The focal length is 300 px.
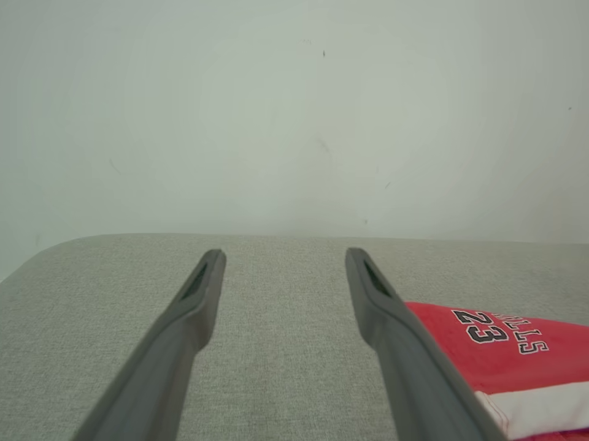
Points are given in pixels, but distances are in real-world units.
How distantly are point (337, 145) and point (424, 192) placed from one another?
0.241m

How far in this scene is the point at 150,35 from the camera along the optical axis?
19.02 inches

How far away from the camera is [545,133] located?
67.2cm

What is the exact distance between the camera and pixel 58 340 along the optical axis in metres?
0.231

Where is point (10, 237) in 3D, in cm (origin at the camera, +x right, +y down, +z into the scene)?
(-62.7, 4.0, 61.4)

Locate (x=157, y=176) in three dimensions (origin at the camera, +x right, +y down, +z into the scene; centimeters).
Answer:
(-27.9, -8.9, 59.7)

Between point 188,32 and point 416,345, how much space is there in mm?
586

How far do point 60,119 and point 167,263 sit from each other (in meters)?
0.416

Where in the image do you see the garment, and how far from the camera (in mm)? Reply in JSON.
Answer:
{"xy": [547, 354], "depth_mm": 220}

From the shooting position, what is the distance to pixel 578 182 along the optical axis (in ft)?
2.455

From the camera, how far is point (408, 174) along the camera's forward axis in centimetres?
67.7

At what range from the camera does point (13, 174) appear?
55.1 cm

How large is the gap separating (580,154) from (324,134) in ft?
2.026

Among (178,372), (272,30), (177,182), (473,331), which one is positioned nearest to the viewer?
(178,372)

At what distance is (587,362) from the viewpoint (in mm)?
214

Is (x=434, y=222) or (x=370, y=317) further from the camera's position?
(x=434, y=222)

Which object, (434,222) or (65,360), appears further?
(434,222)

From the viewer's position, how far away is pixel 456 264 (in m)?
0.388
